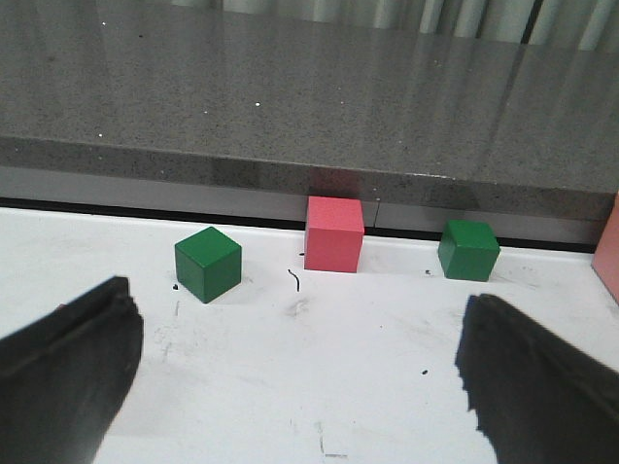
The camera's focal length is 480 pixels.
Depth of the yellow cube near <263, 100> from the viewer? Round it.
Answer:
No yellow cube in view
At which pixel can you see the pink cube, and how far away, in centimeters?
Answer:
<334, 232>, 50 centimetres
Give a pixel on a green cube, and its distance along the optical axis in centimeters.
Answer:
<207, 264>, 45 centimetres
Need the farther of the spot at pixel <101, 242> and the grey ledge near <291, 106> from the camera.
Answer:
The grey ledge near <291, 106>
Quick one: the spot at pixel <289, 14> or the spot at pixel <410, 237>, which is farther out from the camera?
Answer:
The spot at pixel <289, 14>
